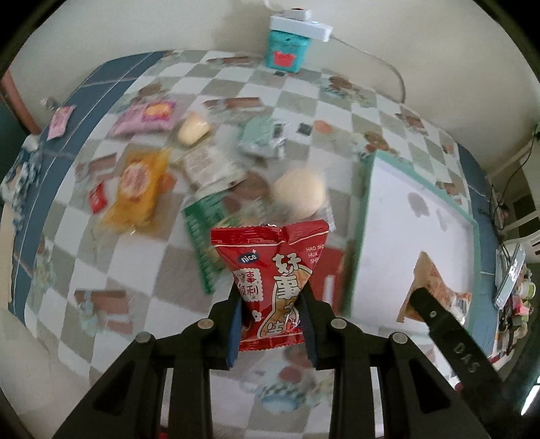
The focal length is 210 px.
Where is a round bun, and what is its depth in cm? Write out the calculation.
Location: (300, 192)
Endpoints: (284, 173), (318, 210)
Apparent size = √((318 − 284)² + (210 − 173)²) = 50 px
True size ≈ 5.2 cm
Depth = focal length × true size / apparent size = 210 × 5.2 / 50 = 21.8 cm
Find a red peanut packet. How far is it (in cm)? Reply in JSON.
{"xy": [273, 270], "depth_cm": 10.3}
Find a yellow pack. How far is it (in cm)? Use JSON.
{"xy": [138, 189], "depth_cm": 18.1}
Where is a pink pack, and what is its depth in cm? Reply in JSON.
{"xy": [145, 116], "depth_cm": 21.6}
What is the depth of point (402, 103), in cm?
36.7
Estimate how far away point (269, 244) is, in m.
0.107
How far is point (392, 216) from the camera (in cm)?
25.2
